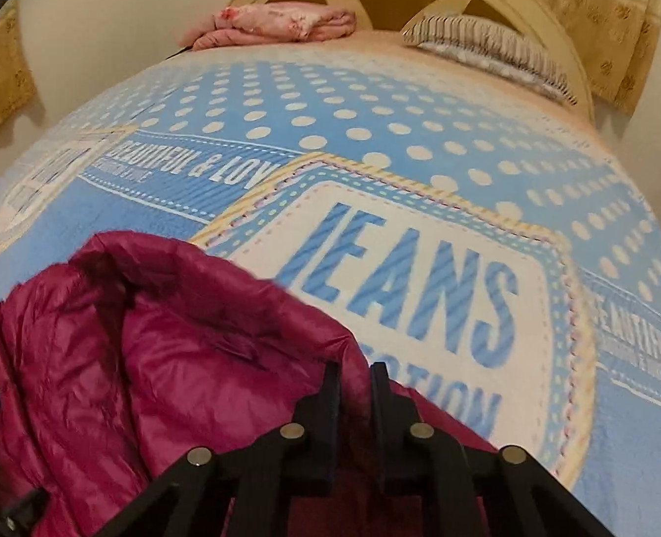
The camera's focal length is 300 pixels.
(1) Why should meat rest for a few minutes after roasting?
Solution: Resting helps the meat hold on to its juices when it is cut.
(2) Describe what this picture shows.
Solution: A black two-jawed gripper is holding a shiny, puffy magenta garment or cloth over a bed with a blue and white printed cover, with bedding near the headboard.
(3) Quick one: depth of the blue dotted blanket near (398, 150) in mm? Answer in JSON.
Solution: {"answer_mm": 317}
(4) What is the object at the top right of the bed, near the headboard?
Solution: A striped pillow
